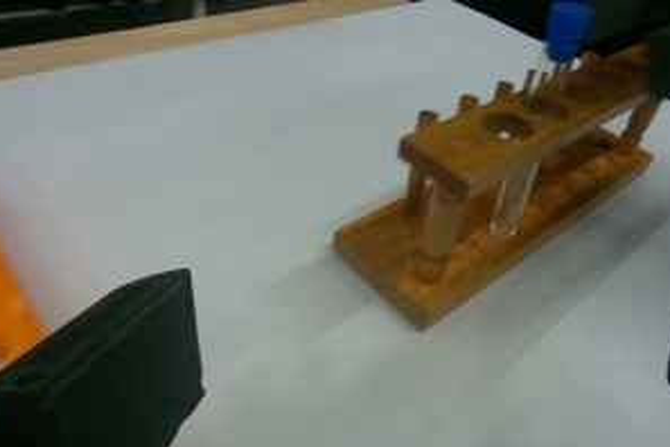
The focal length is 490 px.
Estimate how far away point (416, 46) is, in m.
0.47
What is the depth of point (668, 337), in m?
0.25
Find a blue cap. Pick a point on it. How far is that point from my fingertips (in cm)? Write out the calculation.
Where the fingertips would meet: pixel (429, 304), depth ≈ 11.4 cm
Blue cap: pixel (569, 39), depth ≈ 19.7 cm
Ahead = object depth − fingertip depth = 19.7 − 11.4 = 8.3 cm
Right of the fingertips ≈ 6.4 cm
Down from the fingertips ≈ -10.1 cm
Total distance = √(ahead² + right² + down²) = √(8.3² + 6.4² + (-10.1)²) = 14.6 cm
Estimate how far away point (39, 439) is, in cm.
5.5
